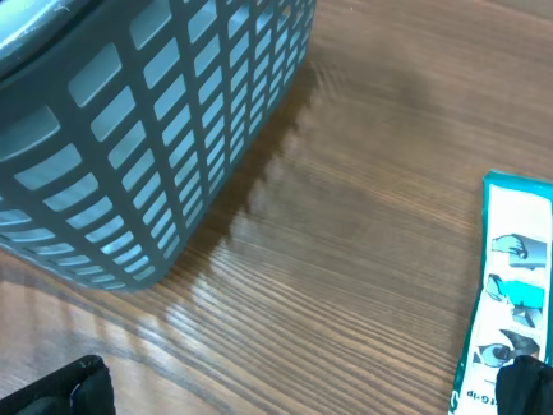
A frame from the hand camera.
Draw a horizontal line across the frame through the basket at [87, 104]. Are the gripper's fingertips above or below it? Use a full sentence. The gripper's fingertips appear below the basket at [87, 104] in the frame.
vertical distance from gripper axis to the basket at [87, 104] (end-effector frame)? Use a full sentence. For the arm to point straight at the basket, its up/down shift in the gripper's own frame is 4.6 centimeters up.
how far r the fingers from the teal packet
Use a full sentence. Distance from the claw tips to the teal packet is estimated at 33.6 centimeters.
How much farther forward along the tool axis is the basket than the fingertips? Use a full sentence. Along the tool axis, the basket sits beyond the tool tip by 9.7 centimeters.
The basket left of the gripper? Yes
